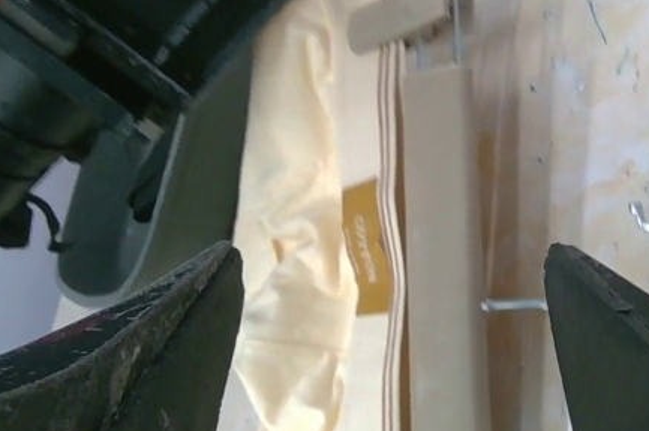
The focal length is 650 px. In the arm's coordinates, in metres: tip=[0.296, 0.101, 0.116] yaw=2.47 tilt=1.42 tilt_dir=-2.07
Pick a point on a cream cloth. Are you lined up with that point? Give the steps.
Cream cloth: at (317, 220)
Going straight down, the gripper lands at: (646, 332)
Offset right in the image ≈ -0.136 m
Offset up in the image ≈ 0.070 m
Image right, in the arm's axes = (cos(yaw), sin(yaw)) = (cos(2.47), sin(2.47)) = (-0.783, 0.622)
Image up, in the arm's axes = (-sin(yaw), cos(yaw)) = (-0.622, -0.783)
Move = offset right × image right + offset up × image up = -0.136 × (-0.783, 0.622) + 0.070 × (-0.622, -0.783) = (0.063, -0.139) m
New position = tip + move = (0.296, 0.101) + (0.063, -0.139) = (0.359, -0.038) m
Length of the move = √(0.063² + (-0.139)²) = 0.153 m
Lined up (within 0.02 m)? 0.153 ≥ 0.02, so no
